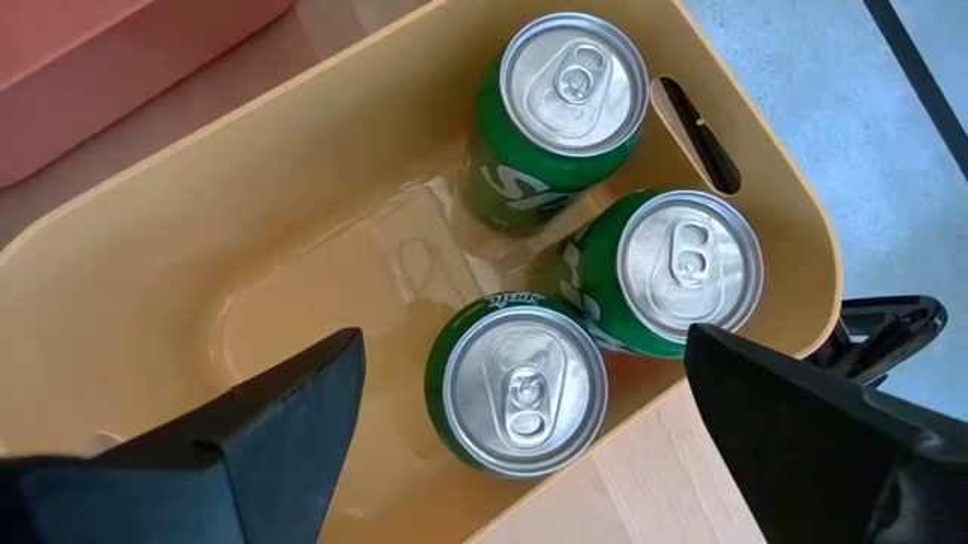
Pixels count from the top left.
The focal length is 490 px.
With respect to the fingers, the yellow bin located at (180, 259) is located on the left.
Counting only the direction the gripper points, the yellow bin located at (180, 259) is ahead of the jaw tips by 10.9 centimeters.
